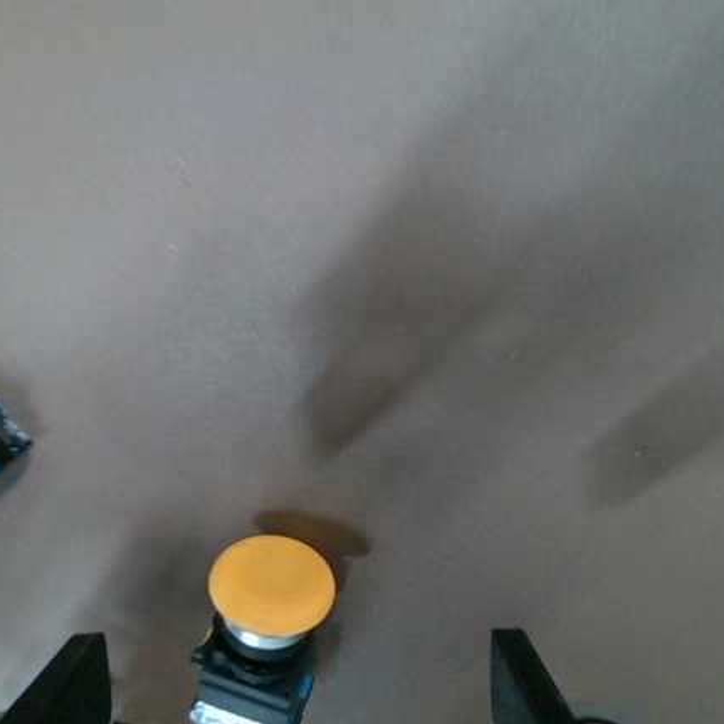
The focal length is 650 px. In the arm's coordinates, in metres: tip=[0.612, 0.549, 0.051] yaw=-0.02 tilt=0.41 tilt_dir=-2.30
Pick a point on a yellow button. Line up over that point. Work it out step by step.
Yellow button: pixel (269, 583)
Where the gripper would land: (352, 527)
Error right in the picture ≈ -0.020 m
Error up in the picture ≈ -0.009 m
Picture right, in the arm's axes = (cos(yaw), sin(yaw)) = (cos(-0.02), sin(-0.02)) = (1.000, -0.020)
Picture up, in the arm's axes = (-sin(yaw), cos(yaw)) = (0.020, 1.000)
Move = error right × picture right + error up × picture up = -0.020 × (1.000, -0.020) + (-0.009) × (0.020, 1.000) = (-0.020, -0.009) m
Goal = tip + move = (0.612, 0.549) + (-0.020, -0.009) = (0.592, 0.540) m
Distance to move = √((-0.020)² + (-0.009)²) = 0.022 m
Lined up already (within 0.02 m)? 0.022 ≥ 0.02, so no
